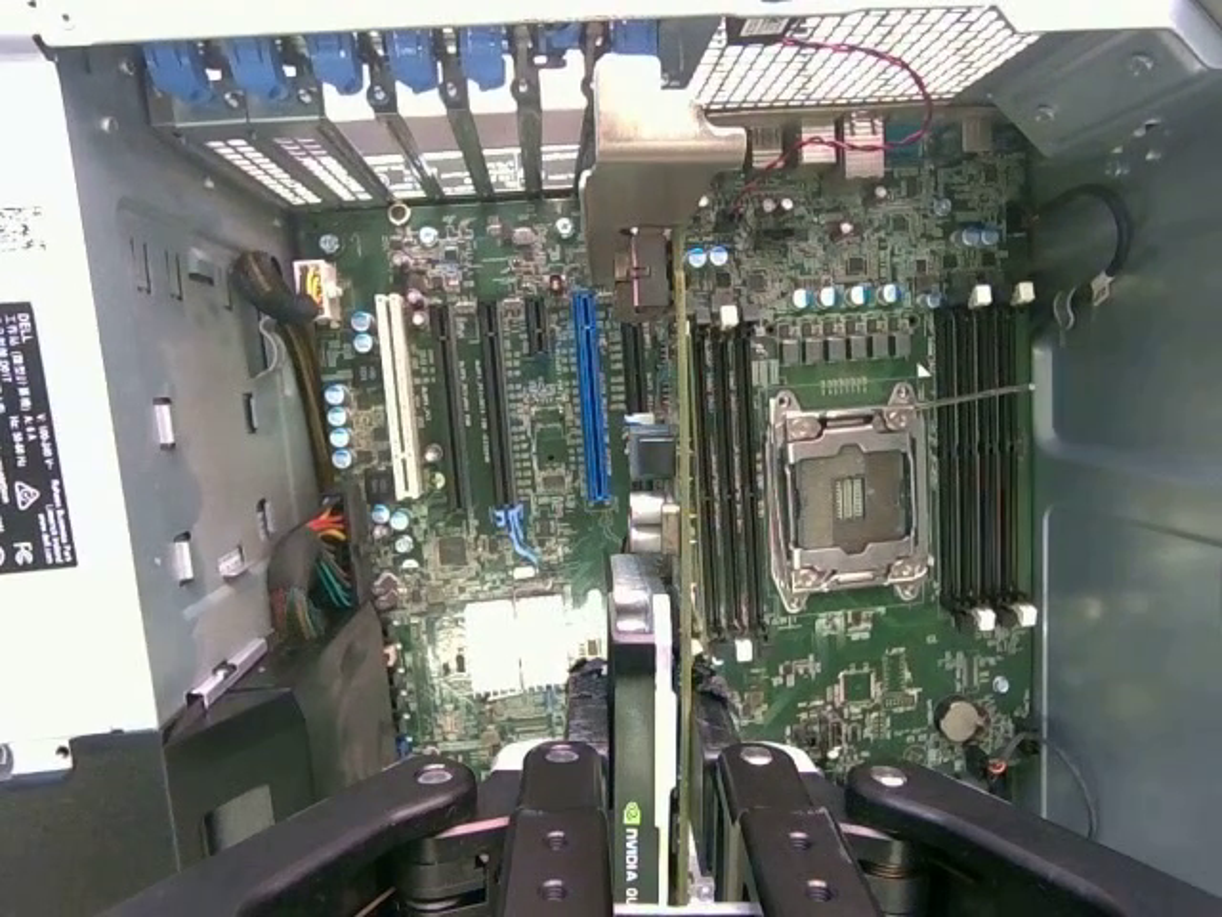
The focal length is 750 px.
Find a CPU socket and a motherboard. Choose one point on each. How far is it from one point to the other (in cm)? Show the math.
CPU socket: pixel (846, 469), depth ≈ 34.4 cm
Motherboard: pixel (860, 507), depth ≈ 34.8 cm
Offset across the image ≈ 1.9 cm
Depth offset = 34.8 - 34.4 = 0.4 cm
Total distance = √(offset across the image² + depth offset²) = √(1.9² + 0.4²) = 1.9 cm
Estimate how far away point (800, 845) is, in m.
0.084
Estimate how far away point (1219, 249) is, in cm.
24.7
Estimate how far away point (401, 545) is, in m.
0.332
